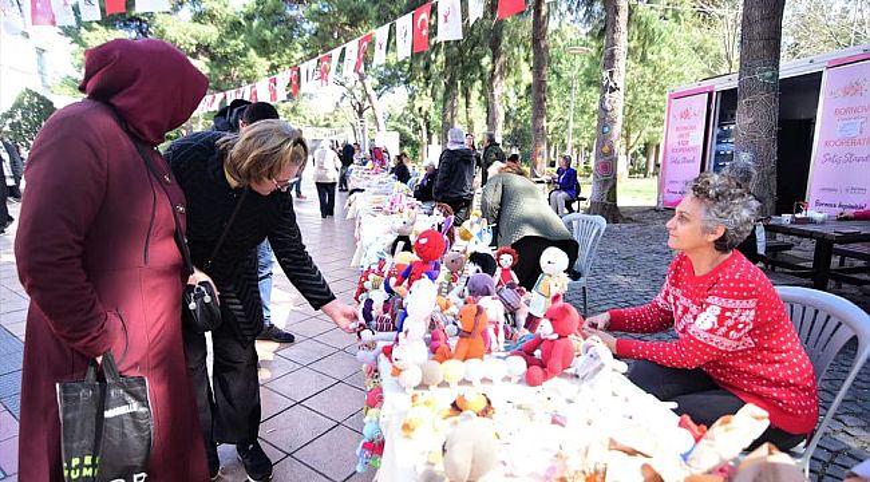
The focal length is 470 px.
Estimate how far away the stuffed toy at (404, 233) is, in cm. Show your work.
Edges: (413, 211), (392, 256)
Physical size: about 33.9 cm
Size in the image = sqrt((413 - 392)^2 + (256 - 211)^2) = 50 px
Distance = focal length * physical size / size in the image = 470 * 33.9 / 50 = 318.7 cm
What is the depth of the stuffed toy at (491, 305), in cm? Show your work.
Edges: (474, 273), (502, 350)
Physical size: about 26.7 cm
Size in the image = sqrt((502 - 474)^2 + (350 - 273)^2) = 82 px
Distance = focal length * physical size / size in the image = 470 * 26.7 / 82 = 153.0 cm
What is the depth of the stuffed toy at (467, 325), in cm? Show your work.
Edges: (471, 297), (460, 360)
Physical size: about 18.8 cm
Size in the image = sqrt((471 - 460)^2 + (360 - 297)^2) = 64 px
Distance = focal length * physical size / size in the image = 470 * 18.8 / 64 = 138.1 cm
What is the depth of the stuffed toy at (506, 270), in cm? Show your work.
Edges: (505, 246), (506, 286)
Physical size: about 17.6 cm
Size in the image = sqrt((506 - 505)^2 + (286 - 246)^2) = 40 px
Distance = focal length * physical size / size in the image = 470 * 17.6 / 40 = 206.8 cm
